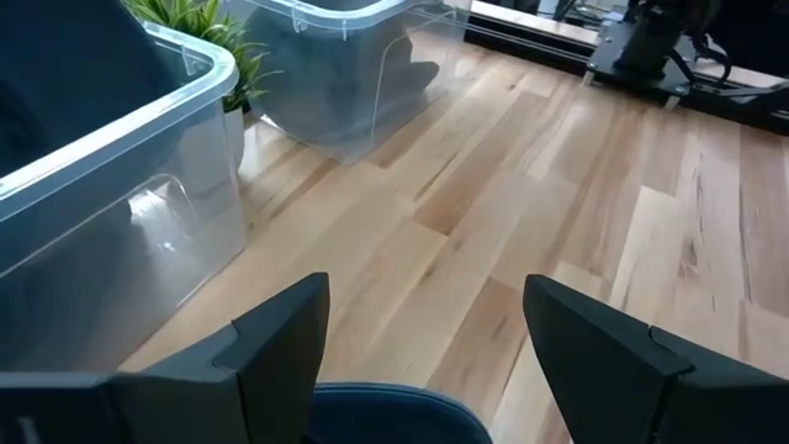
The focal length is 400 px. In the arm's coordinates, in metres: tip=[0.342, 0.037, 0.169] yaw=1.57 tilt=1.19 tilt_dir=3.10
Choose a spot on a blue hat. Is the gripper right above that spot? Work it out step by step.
Blue hat: pixel (395, 413)
Where the gripper would land: below the picture
Error right in the picture ≈ 0.000 m
Error up in the picture ≈ 0.016 m
Picture right, in the arm's axes = (cos(yaw), sin(yaw)) = (cos(1.57), sin(1.57)) = (0.001, 1.000)
Picture up, in the arm's axes = (-sin(yaw), cos(yaw)) = (-1.000, 0.001)
Move = error right × picture right + error up × picture up = 0.000 × (0.001, 1.000) + 0.016 × (-1.000, 0.001) = (-0.016, 0.000) m
New position = tip + move = (0.342, 0.037) + (-0.016, 0.000) = (0.326, 0.037) m
Length of the move = √((-0.016)² + 0.000²) = 0.016 m
Lined up (within 0.02 m)? 0.016 < 0.02, so yes
